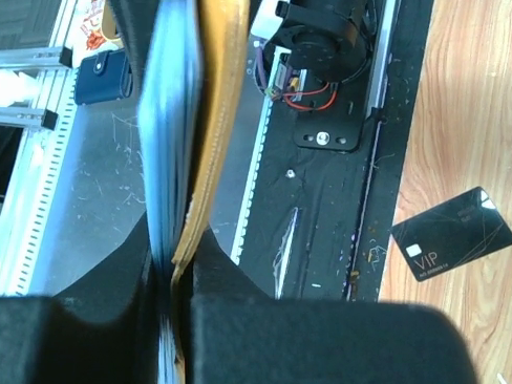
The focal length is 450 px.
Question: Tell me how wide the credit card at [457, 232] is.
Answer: roughly 5.2 centimeters

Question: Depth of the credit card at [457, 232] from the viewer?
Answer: roughly 39.0 centimeters

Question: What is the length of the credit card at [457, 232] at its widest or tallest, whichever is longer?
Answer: roughly 8.4 centimeters

